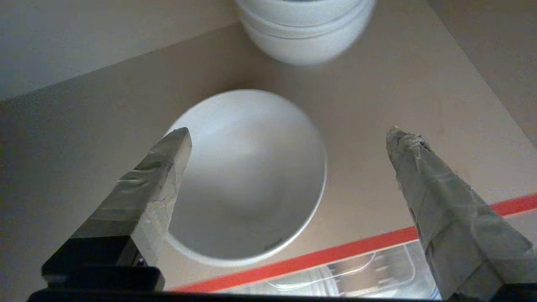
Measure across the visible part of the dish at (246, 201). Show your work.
True size ≈ 11.7 cm
Edges: (246, 264), (248, 89)
Size in the image = √((248 - 246)² + (264 - 89)²) = 175 px
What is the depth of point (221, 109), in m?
0.202
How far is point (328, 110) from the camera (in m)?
0.244
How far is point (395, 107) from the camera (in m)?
0.232
